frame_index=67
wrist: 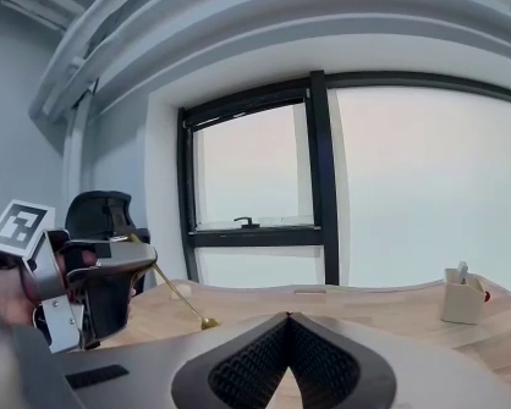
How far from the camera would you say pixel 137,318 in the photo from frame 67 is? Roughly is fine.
About 49 centimetres.
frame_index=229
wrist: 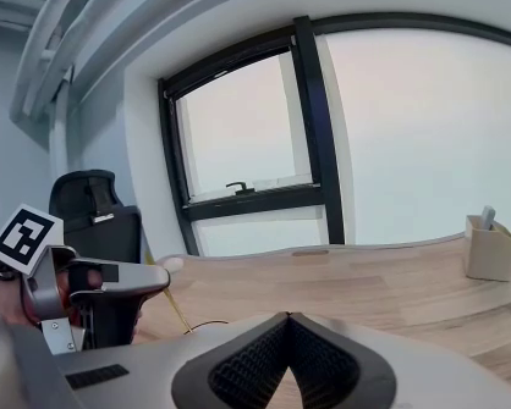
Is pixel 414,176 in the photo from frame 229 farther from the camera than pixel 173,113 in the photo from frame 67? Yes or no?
No.
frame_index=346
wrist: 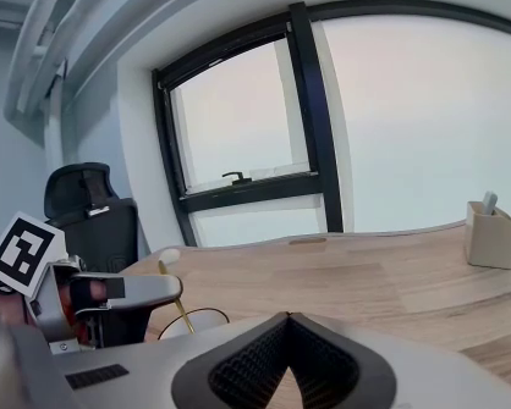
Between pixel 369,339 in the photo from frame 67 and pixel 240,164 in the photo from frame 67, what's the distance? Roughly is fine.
About 109 centimetres.
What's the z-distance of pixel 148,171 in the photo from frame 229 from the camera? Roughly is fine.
About 97 centimetres.
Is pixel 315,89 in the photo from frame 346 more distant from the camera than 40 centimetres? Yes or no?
Yes.
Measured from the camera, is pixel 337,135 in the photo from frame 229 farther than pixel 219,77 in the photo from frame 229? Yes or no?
No.
